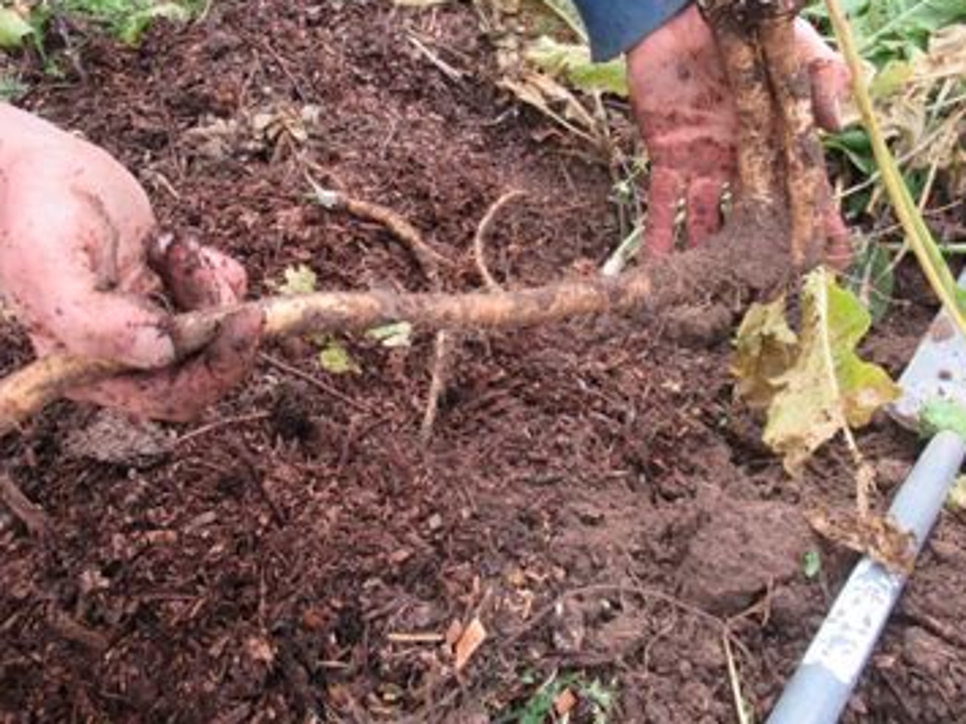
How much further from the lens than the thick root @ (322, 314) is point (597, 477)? About 15.6 cm.
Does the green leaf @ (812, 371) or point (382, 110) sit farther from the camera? Point (382, 110).
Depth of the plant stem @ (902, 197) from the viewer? About 102.6 cm.
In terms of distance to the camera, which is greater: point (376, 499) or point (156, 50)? Point (156, 50).
